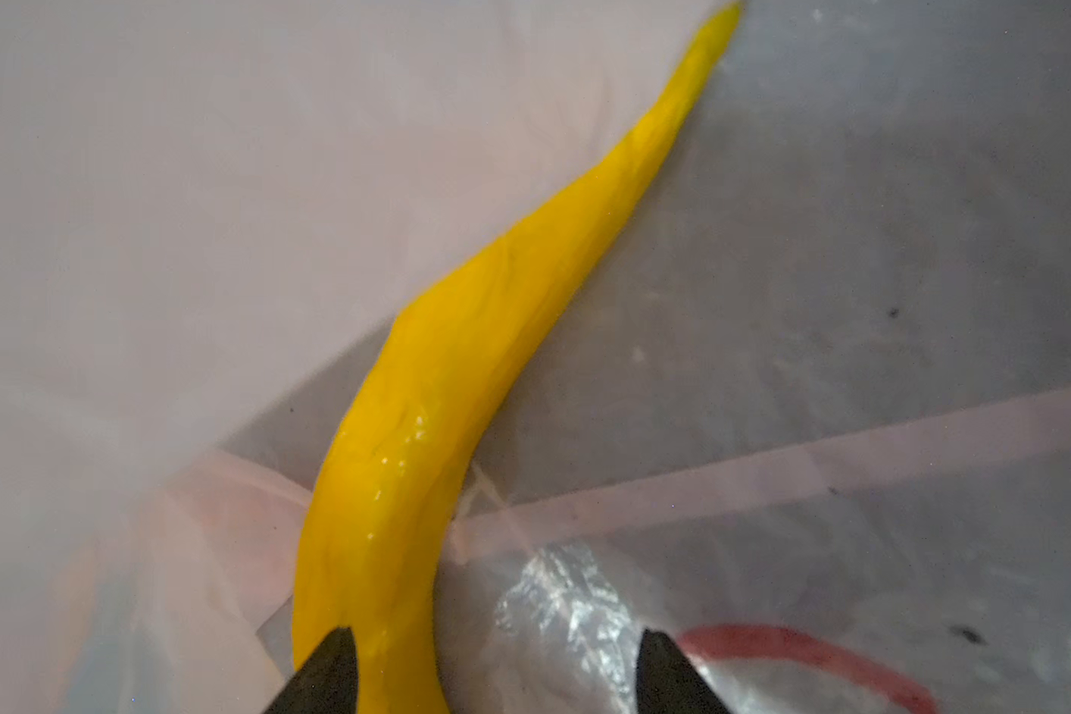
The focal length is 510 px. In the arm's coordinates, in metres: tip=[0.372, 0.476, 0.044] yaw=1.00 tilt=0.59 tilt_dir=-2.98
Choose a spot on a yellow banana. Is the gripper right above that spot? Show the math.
Yellow banana: at (432, 395)
Where the gripper would land: (544, 585)
Error right in the image ~ -0.019 m
Error up in the image ~ 0.044 m
Image right, in the arm's axes = (cos(yaw), sin(yaw)) = (cos(1.00), sin(1.00)) = (0.540, 0.841)
Image up, in the arm's axes = (-sin(yaw), cos(yaw)) = (-0.841, 0.540)
Move = error right * image right + error up * image up = -0.019 * (0.540, 0.841) + 0.044 * (-0.841, 0.540) = (-0.047, 0.008) m
New position = tip + move = (0.372, 0.476) + (-0.047, 0.008) = (0.325, 0.484) m
Length of the move = sqrt((-0.047)**2 + 0.008**2) = 0.048 m
Lined up (within 0.02 m)? 0.048 >= 0.02, so no
